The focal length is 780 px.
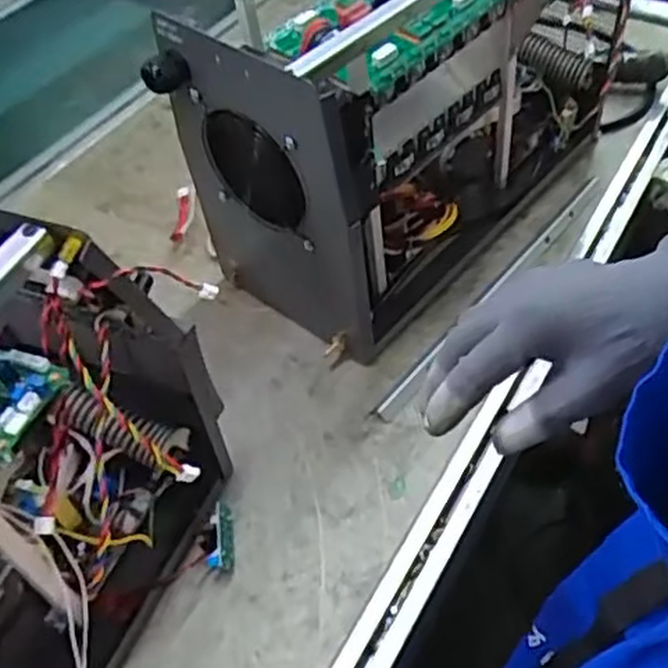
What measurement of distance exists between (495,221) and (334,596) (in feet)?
1.46

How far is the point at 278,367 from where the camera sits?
2.510 feet

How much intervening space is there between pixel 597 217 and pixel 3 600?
2.214ft

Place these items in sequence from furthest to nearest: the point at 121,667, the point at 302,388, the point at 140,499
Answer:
the point at 302,388 > the point at 140,499 > the point at 121,667

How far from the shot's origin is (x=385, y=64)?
63.4 cm

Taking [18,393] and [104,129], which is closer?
[18,393]

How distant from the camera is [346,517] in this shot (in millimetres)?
653

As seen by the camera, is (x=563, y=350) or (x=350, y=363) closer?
(x=563, y=350)

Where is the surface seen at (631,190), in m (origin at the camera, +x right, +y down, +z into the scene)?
(0.348, -0.168, 0.875)

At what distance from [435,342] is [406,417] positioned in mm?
88

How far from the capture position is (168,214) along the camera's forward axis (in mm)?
946

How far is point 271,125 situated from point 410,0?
5.80 inches

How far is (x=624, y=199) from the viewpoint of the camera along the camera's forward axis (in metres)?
0.87

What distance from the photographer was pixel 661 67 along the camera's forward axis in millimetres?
994

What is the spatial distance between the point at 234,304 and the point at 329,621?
34.8 cm

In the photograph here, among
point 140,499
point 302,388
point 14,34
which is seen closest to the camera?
point 140,499

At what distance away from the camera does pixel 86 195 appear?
0.96 meters

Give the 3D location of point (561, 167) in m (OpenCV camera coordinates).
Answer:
(0.274, -0.200, 0.907)

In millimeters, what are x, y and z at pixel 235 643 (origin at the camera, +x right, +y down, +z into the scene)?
(-73, 235, 603)

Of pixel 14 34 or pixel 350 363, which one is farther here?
pixel 14 34

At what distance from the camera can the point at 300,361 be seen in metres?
0.77

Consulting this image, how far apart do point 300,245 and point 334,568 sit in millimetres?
272

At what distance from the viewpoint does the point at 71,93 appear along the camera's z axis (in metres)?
1.28
